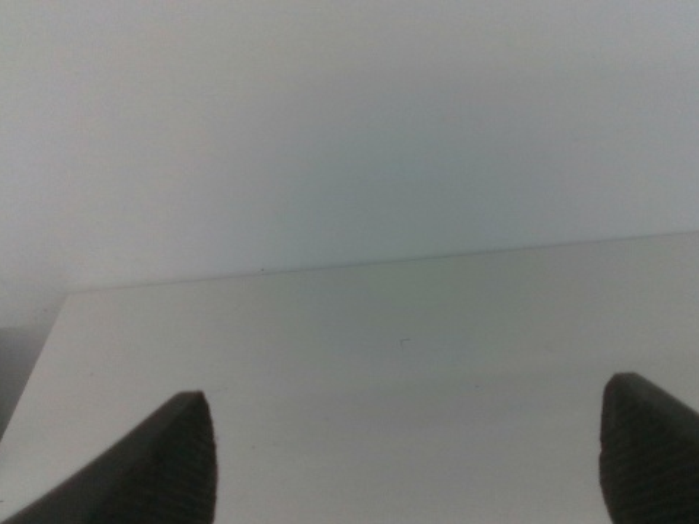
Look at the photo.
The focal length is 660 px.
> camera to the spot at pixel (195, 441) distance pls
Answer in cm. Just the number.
10.9
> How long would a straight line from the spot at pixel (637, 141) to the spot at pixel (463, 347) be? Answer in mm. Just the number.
255
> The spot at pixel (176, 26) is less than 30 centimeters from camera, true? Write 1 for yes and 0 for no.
0
